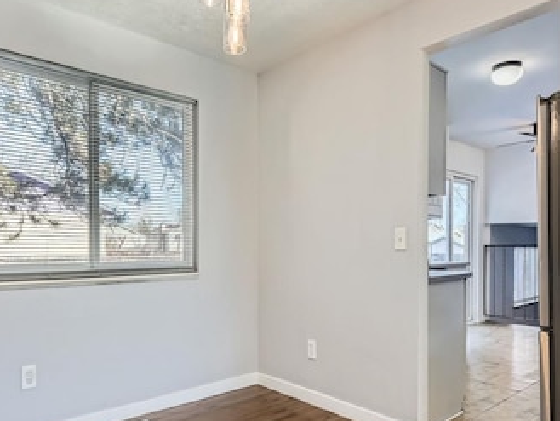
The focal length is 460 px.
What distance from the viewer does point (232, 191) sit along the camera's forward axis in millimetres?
3525

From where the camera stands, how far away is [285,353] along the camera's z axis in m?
3.37

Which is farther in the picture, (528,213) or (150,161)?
(528,213)

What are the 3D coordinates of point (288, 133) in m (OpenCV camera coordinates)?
(0.06, -0.55, 3.47)

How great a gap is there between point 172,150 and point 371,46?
1.48 m

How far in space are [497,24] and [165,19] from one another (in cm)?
186

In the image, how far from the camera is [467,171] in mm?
6524

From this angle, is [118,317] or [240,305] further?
[240,305]

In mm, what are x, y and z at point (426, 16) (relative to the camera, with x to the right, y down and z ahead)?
(806, -1054, 2621)

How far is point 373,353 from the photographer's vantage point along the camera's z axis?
276 centimetres

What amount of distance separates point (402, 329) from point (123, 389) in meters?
1.79

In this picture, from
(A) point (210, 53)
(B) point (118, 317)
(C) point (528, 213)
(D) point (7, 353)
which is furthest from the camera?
(C) point (528, 213)

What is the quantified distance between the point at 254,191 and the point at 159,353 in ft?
4.70

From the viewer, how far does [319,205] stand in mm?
3192

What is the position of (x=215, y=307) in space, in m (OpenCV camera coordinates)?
(-0.48, 0.74, 3.36)

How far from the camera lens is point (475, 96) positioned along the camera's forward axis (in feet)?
14.8

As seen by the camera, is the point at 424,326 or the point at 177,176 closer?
the point at 424,326

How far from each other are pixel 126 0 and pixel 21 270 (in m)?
1.62

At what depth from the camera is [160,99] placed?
3.19 m

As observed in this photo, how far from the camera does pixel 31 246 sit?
258 cm

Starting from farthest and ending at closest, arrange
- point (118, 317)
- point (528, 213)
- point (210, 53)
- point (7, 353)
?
point (528, 213) > point (210, 53) > point (118, 317) > point (7, 353)

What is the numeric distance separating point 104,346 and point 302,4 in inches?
92.6

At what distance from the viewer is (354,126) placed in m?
2.98
